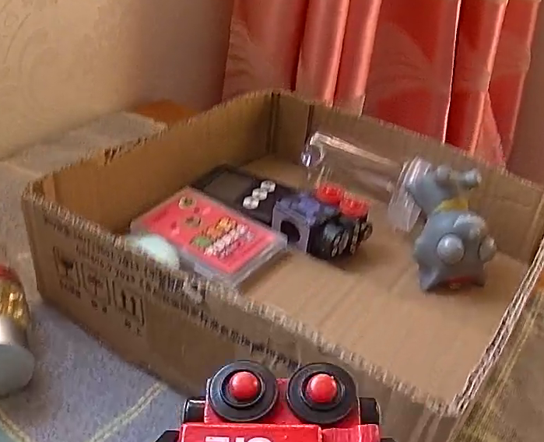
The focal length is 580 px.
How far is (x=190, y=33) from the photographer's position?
0.634m

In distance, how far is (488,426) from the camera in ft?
0.945

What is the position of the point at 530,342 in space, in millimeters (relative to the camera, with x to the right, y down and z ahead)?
(172, 76, 351)

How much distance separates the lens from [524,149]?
3.361ft

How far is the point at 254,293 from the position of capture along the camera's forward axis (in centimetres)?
33.8

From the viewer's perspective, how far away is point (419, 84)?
29.17 inches

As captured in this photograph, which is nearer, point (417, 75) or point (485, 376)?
point (485, 376)

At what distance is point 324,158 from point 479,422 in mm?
214

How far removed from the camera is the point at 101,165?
0.345m

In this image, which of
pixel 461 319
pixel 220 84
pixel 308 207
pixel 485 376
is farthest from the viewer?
pixel 220 84

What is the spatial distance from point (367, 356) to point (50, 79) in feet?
1.306

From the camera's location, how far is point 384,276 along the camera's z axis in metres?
0.365

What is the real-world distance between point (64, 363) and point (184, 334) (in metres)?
0.086

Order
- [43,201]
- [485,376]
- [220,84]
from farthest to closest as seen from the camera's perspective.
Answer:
[220,84]
[43,201]
[485,376]

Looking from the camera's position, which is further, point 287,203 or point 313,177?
point 313,177

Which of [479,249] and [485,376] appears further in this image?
[479,249]

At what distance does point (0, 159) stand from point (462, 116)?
0.598 metres

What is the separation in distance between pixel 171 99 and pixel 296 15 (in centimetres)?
17.6

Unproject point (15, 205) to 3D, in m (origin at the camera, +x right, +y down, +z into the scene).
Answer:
(-0.193, -0.017, 0.409)

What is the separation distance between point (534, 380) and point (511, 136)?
2.523 feet

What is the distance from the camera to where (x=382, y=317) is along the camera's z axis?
33.1cm

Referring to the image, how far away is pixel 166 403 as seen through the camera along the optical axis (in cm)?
28.3

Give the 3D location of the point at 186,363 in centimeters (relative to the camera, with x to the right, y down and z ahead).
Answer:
(-4.2, 6.8, 27.2)
